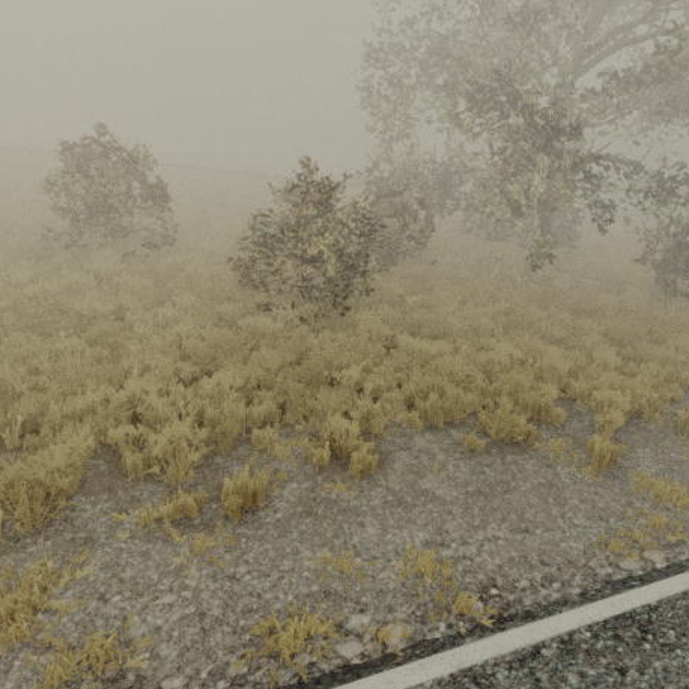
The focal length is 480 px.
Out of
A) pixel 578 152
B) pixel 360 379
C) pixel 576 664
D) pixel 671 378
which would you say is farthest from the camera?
pixel 578 152

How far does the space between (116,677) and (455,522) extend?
3179mm

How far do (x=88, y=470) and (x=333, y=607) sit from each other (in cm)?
317

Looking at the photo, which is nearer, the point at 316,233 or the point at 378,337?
the point at 378,337

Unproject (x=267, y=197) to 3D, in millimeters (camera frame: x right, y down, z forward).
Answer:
(-4381, -8645, 28819)

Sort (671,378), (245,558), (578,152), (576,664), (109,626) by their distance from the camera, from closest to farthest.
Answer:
(576,664), (109,626), (245,558), (671,378), (578,152)

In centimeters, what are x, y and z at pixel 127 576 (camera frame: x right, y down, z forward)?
(-180, 196, 431)

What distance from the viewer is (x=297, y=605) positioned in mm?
4107

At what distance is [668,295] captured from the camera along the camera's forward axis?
48.5 feet

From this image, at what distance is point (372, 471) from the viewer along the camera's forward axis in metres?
5.79

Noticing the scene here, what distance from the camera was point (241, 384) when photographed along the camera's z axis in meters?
7.13

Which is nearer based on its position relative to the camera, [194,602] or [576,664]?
[576,664]

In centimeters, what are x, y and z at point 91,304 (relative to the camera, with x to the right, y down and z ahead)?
(-443, -72, 908)

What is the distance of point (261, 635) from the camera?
152 inches

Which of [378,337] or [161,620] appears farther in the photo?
[378,337]

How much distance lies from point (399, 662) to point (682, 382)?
8408 millimetres

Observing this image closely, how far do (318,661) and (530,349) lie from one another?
752cm

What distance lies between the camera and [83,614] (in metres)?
3.99

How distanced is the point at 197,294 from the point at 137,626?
25.5ft

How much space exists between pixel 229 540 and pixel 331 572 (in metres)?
1.01

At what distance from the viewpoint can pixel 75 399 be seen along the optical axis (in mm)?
6284

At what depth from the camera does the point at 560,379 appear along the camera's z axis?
357 inches

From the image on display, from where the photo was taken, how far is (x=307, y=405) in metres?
6.89
